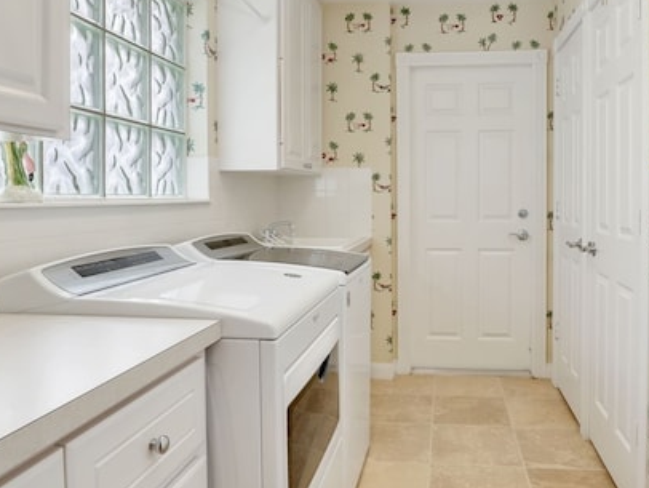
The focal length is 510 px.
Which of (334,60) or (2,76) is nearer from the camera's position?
(2,76)

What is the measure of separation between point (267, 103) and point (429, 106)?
124cm

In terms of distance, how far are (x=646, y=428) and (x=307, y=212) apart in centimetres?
225

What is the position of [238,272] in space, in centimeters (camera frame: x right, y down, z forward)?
(-26, 9, 166)

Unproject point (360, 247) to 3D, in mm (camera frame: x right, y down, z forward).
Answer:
(223, 13, 2991)

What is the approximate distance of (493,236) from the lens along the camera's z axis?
10.5ft

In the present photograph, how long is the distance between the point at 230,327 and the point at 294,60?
6.21ft

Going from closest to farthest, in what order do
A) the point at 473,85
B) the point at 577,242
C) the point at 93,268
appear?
the point at 93,268 → the point at 577,242 → the point at 473,85

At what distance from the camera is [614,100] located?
182cm

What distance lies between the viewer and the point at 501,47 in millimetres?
3038

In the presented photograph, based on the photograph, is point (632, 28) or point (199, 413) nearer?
point (199, 413)

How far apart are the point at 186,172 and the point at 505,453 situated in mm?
1954

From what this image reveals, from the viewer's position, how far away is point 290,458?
4.04 feet

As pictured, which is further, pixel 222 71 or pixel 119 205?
pixel 222 71

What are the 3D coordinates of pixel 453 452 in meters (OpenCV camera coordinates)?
(0.60, 0.95, 2.35)

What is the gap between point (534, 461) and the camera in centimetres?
221

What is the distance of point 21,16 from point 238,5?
1624mm

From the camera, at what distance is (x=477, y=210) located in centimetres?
320

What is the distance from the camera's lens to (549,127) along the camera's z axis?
299cm

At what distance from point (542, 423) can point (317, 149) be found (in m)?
1.96

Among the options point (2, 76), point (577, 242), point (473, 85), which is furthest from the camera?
point (473, 85)

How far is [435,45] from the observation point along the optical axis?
10.3ft

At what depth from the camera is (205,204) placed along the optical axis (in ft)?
7.95
